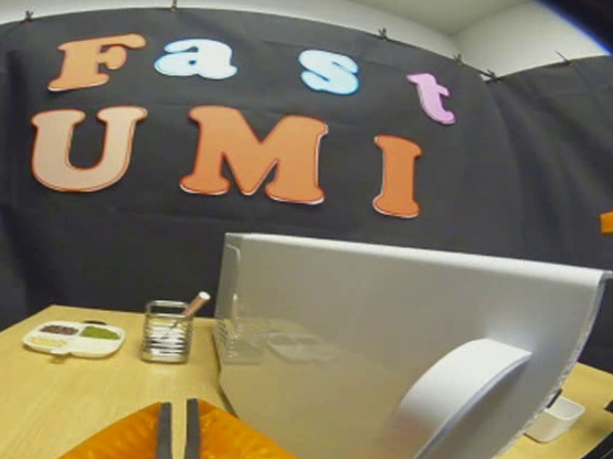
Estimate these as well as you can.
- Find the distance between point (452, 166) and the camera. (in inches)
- 43 inches
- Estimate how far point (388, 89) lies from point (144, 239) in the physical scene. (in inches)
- 36 inches
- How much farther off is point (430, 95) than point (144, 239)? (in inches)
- 9 inches
